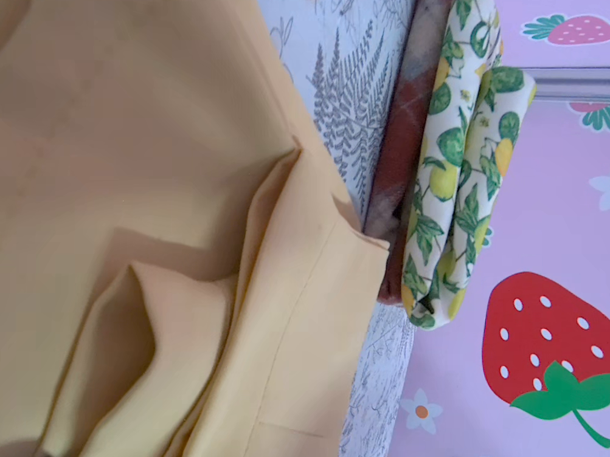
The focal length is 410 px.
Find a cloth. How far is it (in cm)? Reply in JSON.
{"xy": [482, 94], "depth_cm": 25.8}
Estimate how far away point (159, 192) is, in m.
0.100
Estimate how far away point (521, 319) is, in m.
0.587
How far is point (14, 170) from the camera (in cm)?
7.3
